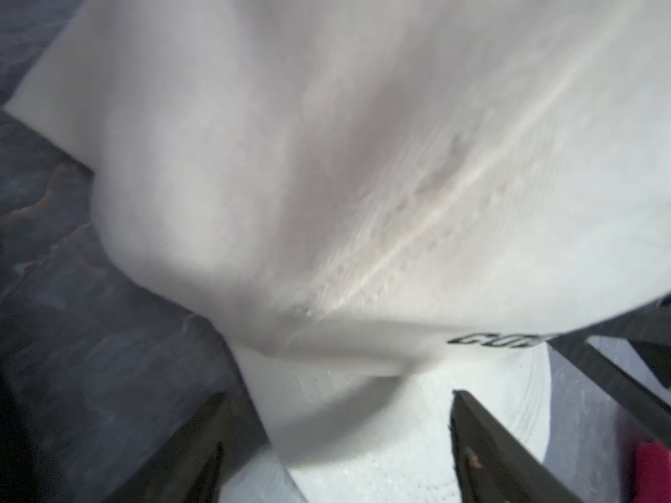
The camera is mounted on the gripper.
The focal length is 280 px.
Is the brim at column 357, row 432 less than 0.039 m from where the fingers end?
Yes
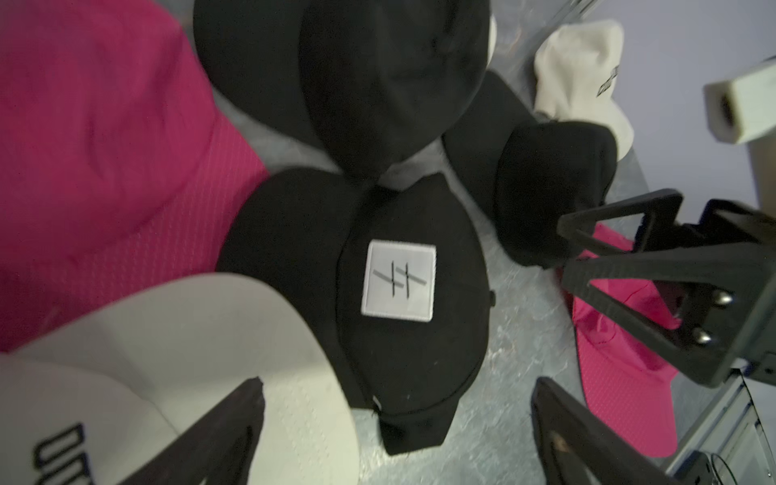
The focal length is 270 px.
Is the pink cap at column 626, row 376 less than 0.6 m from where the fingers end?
Yes
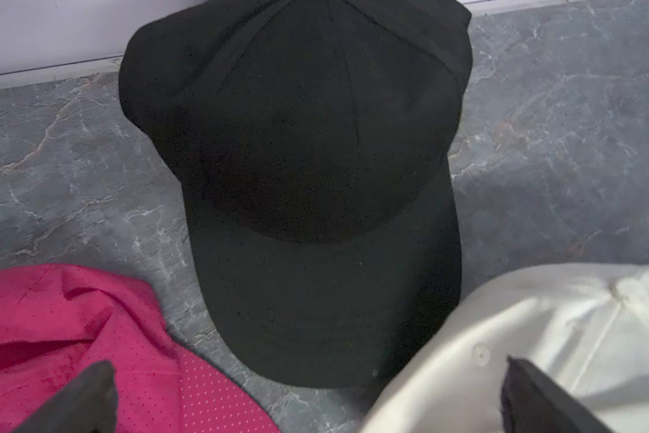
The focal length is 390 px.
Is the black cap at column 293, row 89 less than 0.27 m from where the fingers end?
Yes
